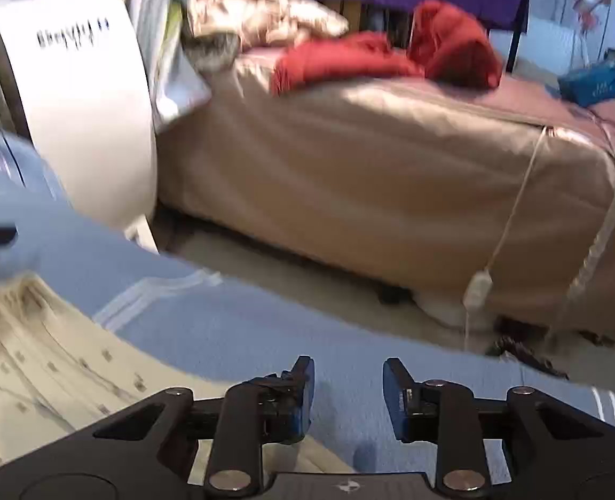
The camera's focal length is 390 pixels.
the tan bed at (401, 175) camera distance	0.808 m
the point at (333, 322) camera distance	0.243 m
the point at (410, 306) camera distance	1.059 m
the point at (363, 453) camera distance	0.171 m
the point at (510, 182) camera distance	0.709 m
